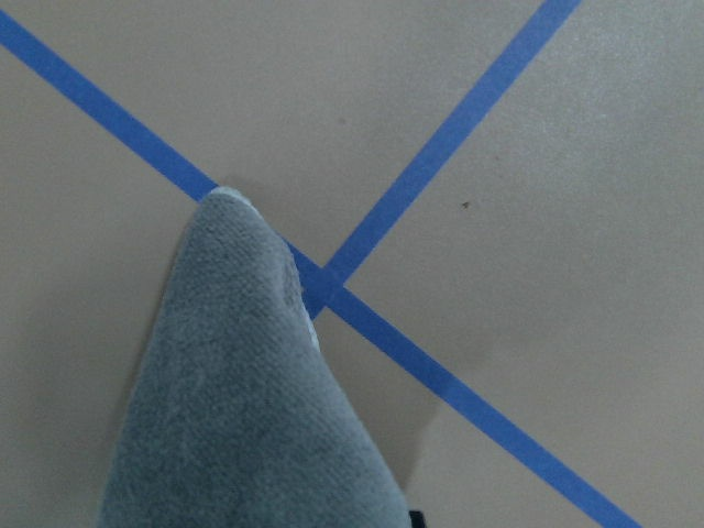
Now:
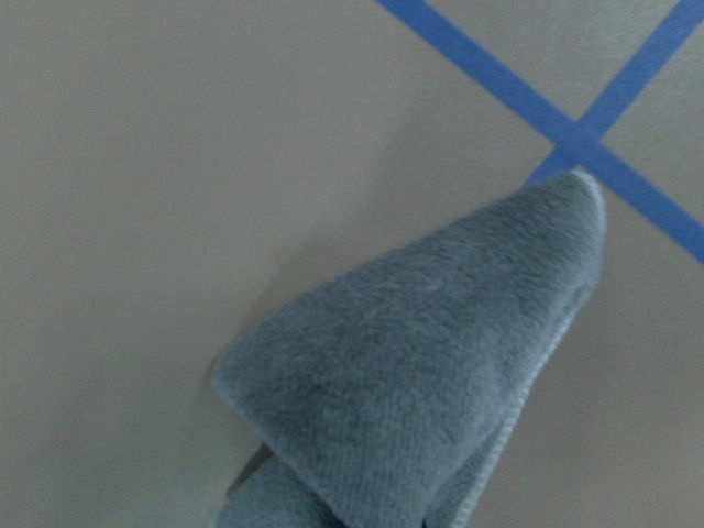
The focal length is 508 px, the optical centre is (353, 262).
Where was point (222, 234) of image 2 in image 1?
out of view
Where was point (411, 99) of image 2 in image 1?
[172, 245]
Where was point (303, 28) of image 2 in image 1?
[67, 176]
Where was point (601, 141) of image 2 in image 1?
[344, 285]
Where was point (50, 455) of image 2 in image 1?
out of view
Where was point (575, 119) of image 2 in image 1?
[321, 265]
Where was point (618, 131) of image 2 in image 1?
[359, 277]
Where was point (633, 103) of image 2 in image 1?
[371, 253]
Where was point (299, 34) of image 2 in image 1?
[64, 182]
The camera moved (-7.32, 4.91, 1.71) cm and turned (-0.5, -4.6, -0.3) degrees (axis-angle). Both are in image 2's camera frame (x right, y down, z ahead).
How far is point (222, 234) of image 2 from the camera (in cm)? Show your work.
Same point in image 1: out of view, so can't triangulate
Estimated depth ≈ 19.2 cm
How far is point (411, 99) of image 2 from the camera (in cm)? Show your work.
Same point in image 1: (172, 245)
Lens distortion: small
Without the rotation = (172, 245) rotated by (0.5, 4.6, 0.3) degrees = (217, 240)
Disparity in x = 217 - 411 = -194 px
Pixels from centre = 217 - 353 = -136 px
Depth = (focal length * move right - pixels from centre * move ahead) / disparity = (508 * (-7.32) - (-136) * 1.71) / (-194) = (-3718.56 - (-232.56)) / (-194) = -3486 / (-194) = 18.0 cm
